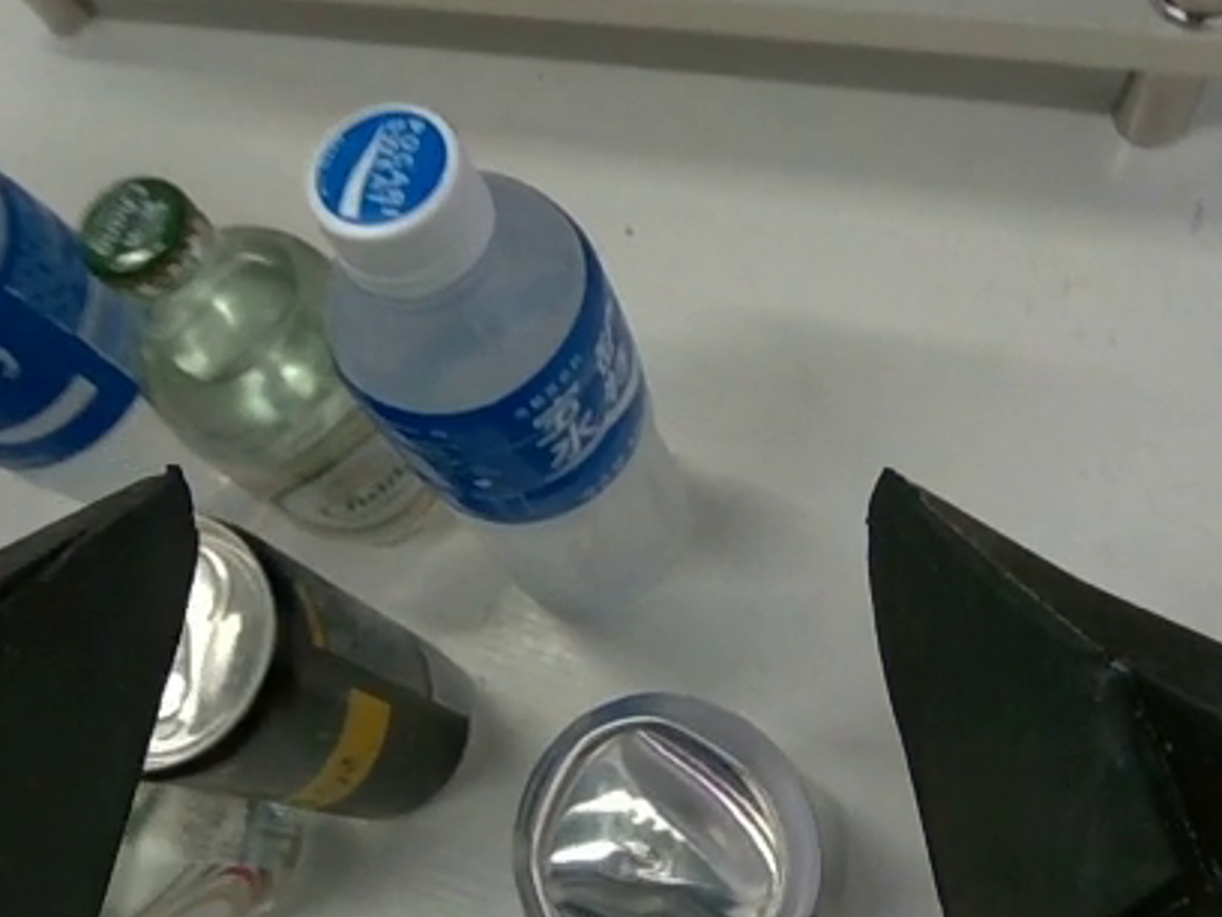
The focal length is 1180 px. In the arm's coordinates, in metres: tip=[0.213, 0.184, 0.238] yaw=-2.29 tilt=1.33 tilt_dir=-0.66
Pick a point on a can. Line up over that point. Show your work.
Can: at (306, 699)
Going straight down, the gripper lands at: (728, 750)
Gap right in the picture ≈ -0.077 m
Gap up in the picture ≈ -0.003 m
Picture right, in the arm's axes = (cos(yaw), sin(yaw)) = (cos(-2.29), sin(-2.29)) = (-0.659, -0.752)
Picture up, in the arm's axes = (-sin(yaw), cos(yaw)) = (0.752, -0.659)
Move = gap right × picture right + gap up × picture up = -0.077 × (-0.659, -0.752) + (-0.003) × (0.752, -0.659) = (0.048, 0.060) m
New position = tip + move = (0.213, 0.184) + (0.048, 0.060) = (0.261, 0.244) m
Length of the move = √(0.048² + 0.060²) = 0.077 m
Already lined up (within 0.02 m)? 0.077 ≥ 0.02, so no
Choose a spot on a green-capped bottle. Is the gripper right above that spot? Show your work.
Green-capped bottle: at (238, 376)
Going straight down, the gripper lands at: (728, 750)
Gap right in the picture ≈ -0.104 m
Gap up in the picture ≈ 0.076 m
Picture right, in the arm's axes = (cos(yaw), sin(yaw)) = (cos(-2.29), sin(-2.29)) = (-0.659, -0.752)
Picture up, in the arm's axes = (-sin(yaw), cos(yaw)) = (0.752, -0.659)
Move = gap right × picture right + gap up × picture up = -0.104 × (-0.659, -0.752) + 0.076 × (0.752, -0.659) = (0.126, 0.028) m
New position = tip + move = (0.213, 0.184) + (0.126, 0.028) = (0.339, 0.212) m
Length of the move = √(0.126² + 0.028²) = 0.129 m
Lined up (within 0.02 m)? 0.129 ≥ 0.02, so no
